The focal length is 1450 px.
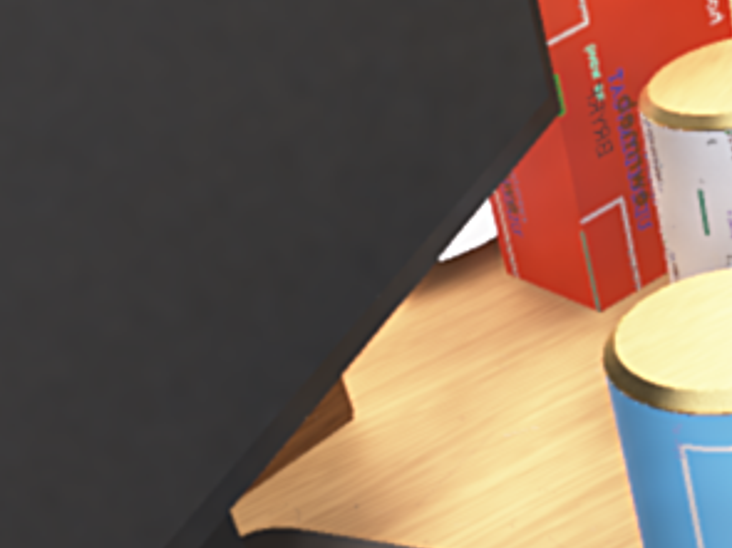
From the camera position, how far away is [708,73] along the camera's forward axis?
572 millimetres

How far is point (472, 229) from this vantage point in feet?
2.451

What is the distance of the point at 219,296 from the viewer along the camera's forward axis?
0.410 metres

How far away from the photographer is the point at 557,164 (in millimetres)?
628

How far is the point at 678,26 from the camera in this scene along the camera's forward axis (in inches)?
24.87

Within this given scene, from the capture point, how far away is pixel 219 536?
16.91 inches

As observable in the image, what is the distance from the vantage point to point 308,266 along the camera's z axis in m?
0.448

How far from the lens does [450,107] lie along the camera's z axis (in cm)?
52.1

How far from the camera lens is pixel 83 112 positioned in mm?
360
